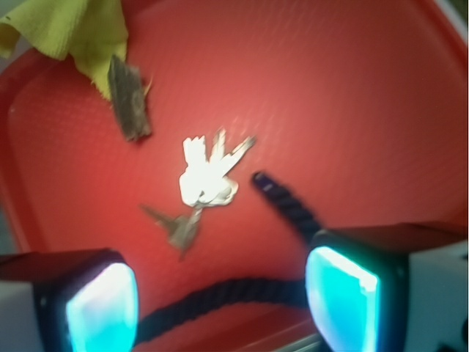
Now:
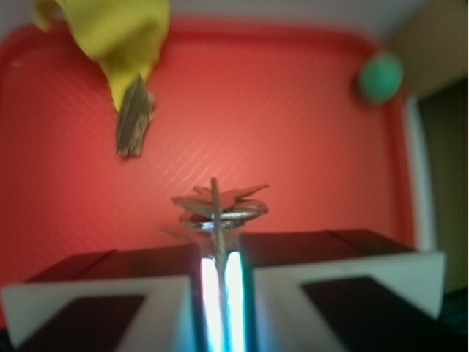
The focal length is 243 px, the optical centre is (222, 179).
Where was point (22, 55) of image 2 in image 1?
[13, 99]
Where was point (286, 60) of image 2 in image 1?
out of view
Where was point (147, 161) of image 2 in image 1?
[162, 137]
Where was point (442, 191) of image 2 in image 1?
out of view
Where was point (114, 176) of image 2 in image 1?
[137, 166]
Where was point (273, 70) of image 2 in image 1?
out of view
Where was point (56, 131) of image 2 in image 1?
[68, 150]
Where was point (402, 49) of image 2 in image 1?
out of view
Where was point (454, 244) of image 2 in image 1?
out of view
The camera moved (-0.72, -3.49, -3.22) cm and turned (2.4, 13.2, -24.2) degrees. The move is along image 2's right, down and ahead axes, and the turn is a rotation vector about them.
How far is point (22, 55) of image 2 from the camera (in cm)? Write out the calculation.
Match in image 1: (13, 99)
Lens distortion: too large to triangulate
Depth by eye: about 19.2 cm
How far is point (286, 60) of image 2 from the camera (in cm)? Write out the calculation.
Match in image 1: out of view, so can't triangulate
Depth by eye: about 23.6 cm
